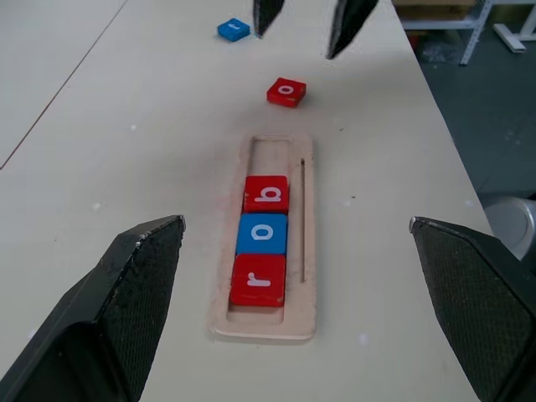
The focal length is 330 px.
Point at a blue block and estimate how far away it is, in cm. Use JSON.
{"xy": [234, 29], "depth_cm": 38.1}
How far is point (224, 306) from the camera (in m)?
0.18
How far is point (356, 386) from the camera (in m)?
0.16
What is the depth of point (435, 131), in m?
0.28
